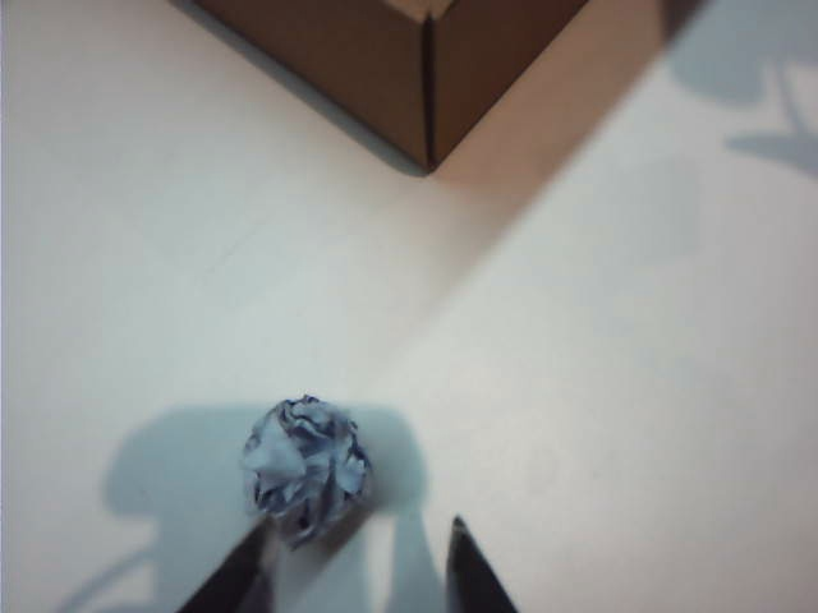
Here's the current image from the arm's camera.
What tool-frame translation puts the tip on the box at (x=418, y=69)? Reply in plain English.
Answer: Approximately 0.008 meters right, 0.062 meters up and 0.083 meters forward.
